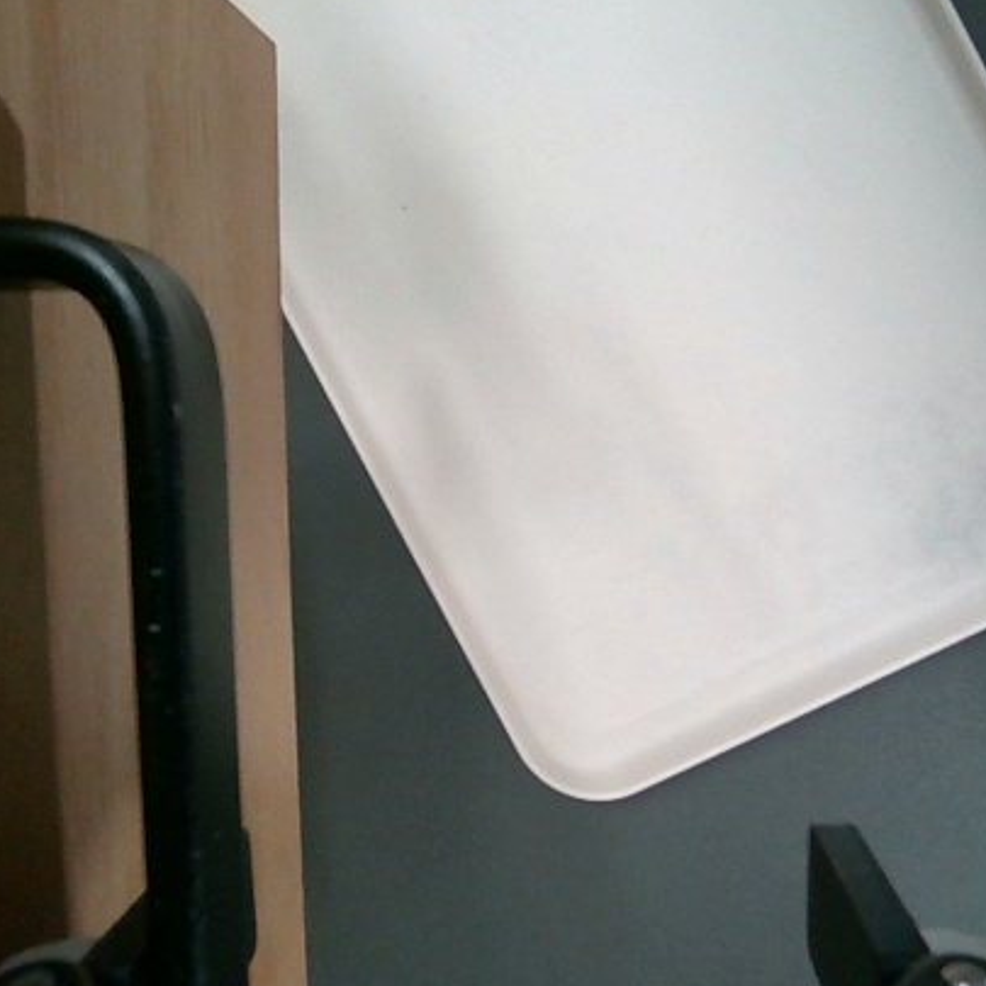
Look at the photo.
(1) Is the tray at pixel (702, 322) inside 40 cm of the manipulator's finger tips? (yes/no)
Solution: Yes
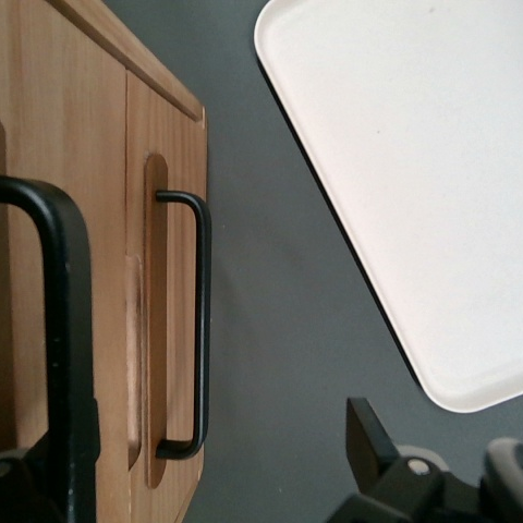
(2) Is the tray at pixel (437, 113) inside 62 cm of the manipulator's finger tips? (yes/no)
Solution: Yes
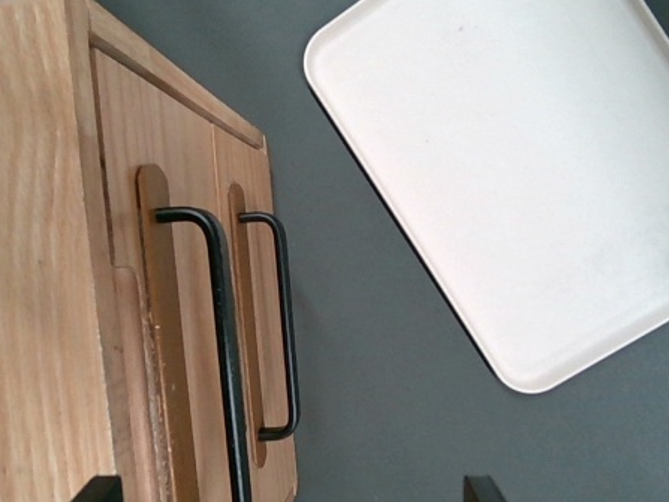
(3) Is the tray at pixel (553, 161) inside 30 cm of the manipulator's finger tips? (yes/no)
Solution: No
